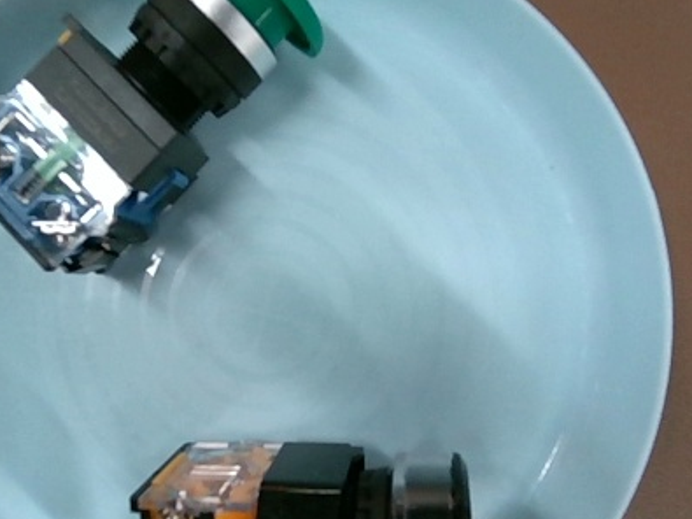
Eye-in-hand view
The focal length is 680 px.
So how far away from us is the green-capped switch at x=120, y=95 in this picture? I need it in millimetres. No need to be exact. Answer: Maybe 141 mm.
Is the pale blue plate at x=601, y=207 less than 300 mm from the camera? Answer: Yes.
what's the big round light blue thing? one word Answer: Plate
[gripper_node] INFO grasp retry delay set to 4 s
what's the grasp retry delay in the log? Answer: The grasp retry delay is 4 s.
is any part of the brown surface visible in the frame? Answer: Yes, on the right side.
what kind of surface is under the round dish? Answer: It's sitting on a plain brown surface.
